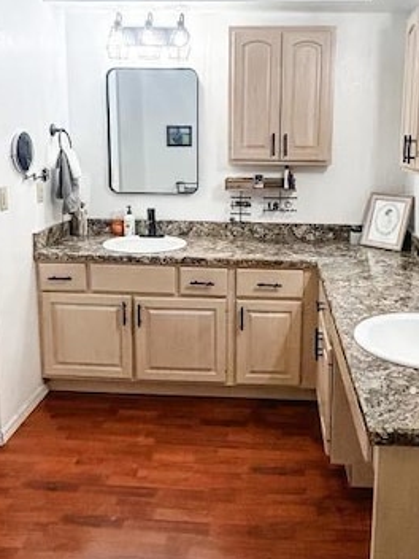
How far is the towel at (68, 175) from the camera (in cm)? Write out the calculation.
Edge pixels: (61, 145), (66, 213)
True size ≈ 39.9 cm
Size in pixels = sqrt((66 - 61)^2 + (213 - 145)^2) = 68 px
Focal length ≈ 510 px
Depth = focal length * true size / size in pixels = 510 * 39.9 / 68 = 299.2 cm
